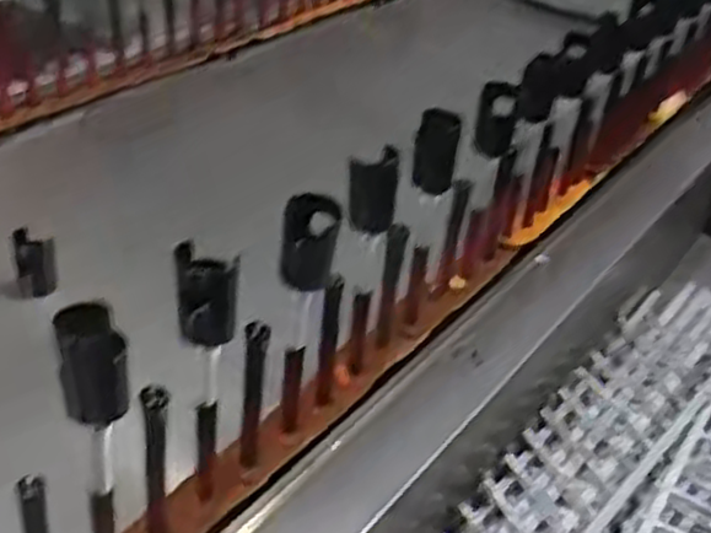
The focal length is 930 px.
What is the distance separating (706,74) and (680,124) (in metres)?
0.169

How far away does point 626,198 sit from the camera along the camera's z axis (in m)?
1.163

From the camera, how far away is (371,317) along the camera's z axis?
85.0 cm

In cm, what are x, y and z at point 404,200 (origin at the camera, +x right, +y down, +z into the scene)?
(4.2, -5.7, 80.6)

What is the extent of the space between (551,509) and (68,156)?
2.270ft

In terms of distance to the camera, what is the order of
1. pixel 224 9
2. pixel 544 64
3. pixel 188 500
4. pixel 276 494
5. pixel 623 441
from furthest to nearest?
pixel 224 9 > pixel 623 441 > pixel 544 64 > pixel 276 494 > pixel 188 500

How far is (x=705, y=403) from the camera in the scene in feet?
3.496

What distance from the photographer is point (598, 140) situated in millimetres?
1204

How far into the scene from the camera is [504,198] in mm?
1008

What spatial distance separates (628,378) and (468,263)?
0.893ft

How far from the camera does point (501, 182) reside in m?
0.986

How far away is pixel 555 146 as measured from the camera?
1.096m

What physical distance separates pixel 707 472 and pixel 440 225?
1.385ft

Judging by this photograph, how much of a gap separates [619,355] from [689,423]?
0.127 m

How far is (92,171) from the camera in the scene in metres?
1.150

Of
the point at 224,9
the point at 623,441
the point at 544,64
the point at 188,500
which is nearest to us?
the point at 188,500

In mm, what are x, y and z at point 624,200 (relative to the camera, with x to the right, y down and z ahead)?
(337, -82, 1163)

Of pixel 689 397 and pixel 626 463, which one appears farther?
pixel 689 397

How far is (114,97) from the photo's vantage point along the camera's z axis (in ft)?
4.356

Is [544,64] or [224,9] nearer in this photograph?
[544,64]

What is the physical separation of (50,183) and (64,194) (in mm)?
20

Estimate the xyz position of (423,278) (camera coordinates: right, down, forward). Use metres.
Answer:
(0.066, 0.011, 0.913)

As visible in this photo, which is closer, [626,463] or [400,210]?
[400,210]
